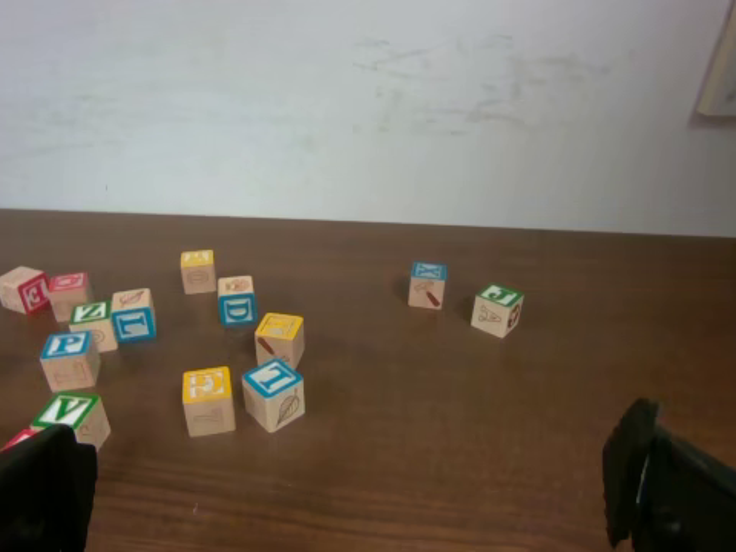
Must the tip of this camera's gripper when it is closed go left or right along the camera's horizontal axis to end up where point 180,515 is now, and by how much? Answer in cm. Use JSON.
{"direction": "left", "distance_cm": 9.6}

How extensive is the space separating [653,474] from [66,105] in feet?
2.231

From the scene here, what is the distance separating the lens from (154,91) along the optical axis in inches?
22.08

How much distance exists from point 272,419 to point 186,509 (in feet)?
0.239

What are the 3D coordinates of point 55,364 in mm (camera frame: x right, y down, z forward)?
(-221, 63, 332)

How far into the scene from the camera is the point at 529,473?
1.017ft

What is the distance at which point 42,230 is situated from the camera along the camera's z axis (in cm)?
57.9

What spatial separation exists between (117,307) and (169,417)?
11.4cm

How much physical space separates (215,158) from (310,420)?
1.279 feet

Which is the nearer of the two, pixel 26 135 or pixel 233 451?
pixel 233 451

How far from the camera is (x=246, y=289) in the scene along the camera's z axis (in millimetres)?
423

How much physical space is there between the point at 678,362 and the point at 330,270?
31.4 centimetres

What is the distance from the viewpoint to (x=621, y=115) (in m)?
0.569

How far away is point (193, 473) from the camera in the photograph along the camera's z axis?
29.2cm

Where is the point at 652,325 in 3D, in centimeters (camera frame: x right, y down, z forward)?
(24.8, 4.4, 45.8)

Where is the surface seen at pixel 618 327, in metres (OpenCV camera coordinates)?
(0.217, 0.045, 0.453)

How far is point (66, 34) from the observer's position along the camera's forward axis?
0.531 meters

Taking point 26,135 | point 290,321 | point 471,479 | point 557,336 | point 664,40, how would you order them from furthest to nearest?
point 26,135, point 664,40, point 557,336, point 290,321, point 471,479

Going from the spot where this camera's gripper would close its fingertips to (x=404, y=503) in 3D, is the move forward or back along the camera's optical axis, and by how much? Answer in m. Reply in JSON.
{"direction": "forward", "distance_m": 0.191}

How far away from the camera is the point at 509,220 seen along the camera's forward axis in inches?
24.95

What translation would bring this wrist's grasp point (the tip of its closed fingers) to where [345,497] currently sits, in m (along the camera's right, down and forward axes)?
(-0.005, 0.093, 0.192)

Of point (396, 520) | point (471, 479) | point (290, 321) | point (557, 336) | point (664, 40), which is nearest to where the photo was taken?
point (396, 520)

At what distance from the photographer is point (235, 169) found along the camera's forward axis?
1.992ft

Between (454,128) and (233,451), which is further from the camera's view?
(454,128)

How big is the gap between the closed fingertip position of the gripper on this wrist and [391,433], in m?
0.247

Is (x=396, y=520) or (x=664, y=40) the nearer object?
(x=396, y=520)

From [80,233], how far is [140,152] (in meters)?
0.124
